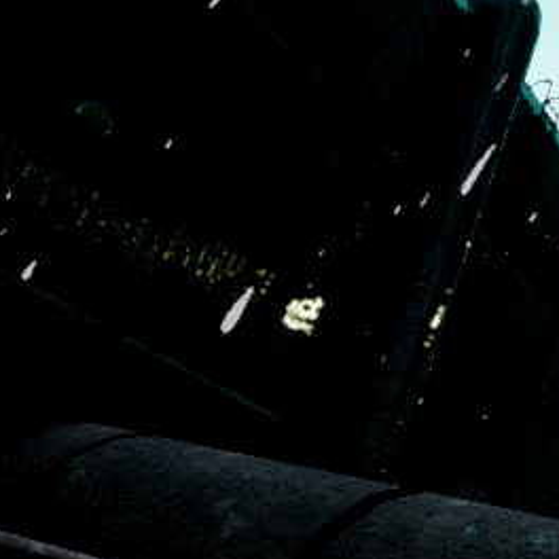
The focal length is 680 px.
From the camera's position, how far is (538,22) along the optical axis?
561 inches

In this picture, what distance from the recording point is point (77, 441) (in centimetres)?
612

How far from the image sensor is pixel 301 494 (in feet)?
12.3

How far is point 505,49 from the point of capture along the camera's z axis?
45.1ft

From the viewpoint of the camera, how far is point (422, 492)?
3548 mm

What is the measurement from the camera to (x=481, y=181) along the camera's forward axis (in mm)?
12655

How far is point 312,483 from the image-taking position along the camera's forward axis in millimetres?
3865
